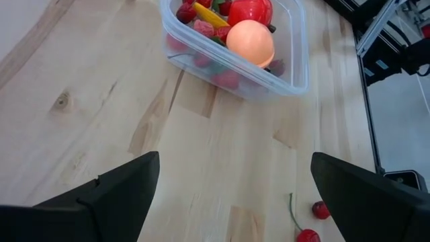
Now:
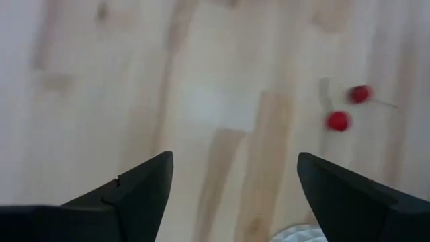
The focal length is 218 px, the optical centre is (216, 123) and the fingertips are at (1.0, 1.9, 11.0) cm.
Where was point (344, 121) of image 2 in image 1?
[312, 240]
